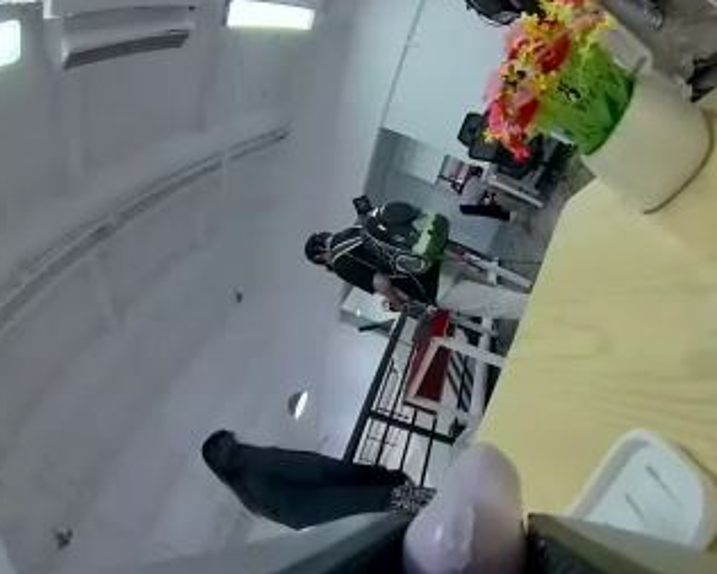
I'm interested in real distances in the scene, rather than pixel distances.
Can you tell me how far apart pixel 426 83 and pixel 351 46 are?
3.287 ft

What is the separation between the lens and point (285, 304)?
5723 millimetres

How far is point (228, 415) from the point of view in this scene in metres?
5.465

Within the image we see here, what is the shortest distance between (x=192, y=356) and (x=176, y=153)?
2.615m

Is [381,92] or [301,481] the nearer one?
[301,481]

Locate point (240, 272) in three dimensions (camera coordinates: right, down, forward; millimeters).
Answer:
(-1734, -234, 5246)

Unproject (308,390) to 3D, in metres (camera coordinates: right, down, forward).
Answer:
(-0.927, 1.777, 6.018)

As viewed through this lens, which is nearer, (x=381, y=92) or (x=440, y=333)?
(x=440, y=333)

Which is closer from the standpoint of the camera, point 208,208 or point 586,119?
point 586,119

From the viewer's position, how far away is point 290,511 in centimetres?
117.6

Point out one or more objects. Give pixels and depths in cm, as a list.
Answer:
- white soap dish (652, 486): 11.5 cm

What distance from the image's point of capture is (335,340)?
5.604m

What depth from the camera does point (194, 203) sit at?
3.839 metres

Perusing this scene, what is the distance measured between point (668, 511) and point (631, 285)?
19.2 centimetres

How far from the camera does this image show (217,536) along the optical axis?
5.392 meters

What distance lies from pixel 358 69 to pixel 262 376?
4826mm

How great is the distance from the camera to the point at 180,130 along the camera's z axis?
3.129m

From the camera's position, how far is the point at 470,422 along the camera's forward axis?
7.347 feet
